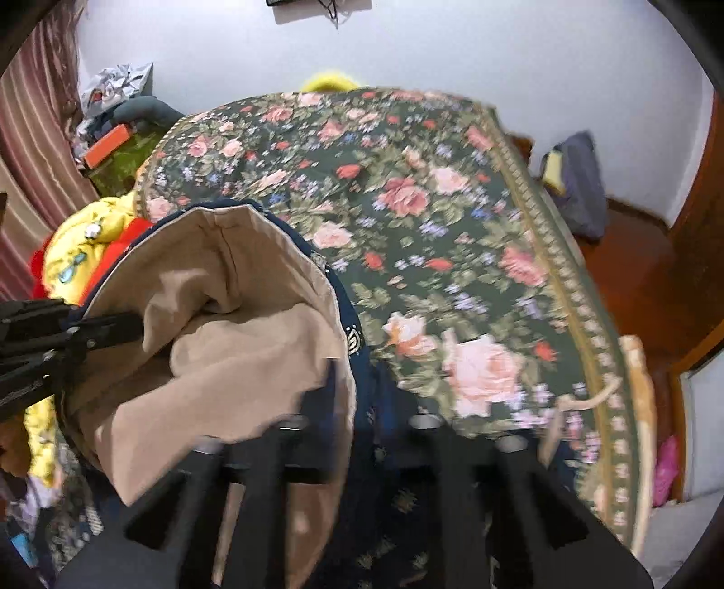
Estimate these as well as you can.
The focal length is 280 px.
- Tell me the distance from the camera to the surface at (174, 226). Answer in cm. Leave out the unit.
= 11.4
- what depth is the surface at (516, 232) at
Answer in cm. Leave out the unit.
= 27.6
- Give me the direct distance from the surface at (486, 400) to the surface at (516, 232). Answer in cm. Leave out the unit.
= 21.5
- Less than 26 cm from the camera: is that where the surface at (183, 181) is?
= No
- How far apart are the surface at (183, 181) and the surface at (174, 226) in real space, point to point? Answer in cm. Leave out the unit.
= 41.0
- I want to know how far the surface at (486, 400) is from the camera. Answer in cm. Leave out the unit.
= 15.2
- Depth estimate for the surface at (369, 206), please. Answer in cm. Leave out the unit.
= 31.2
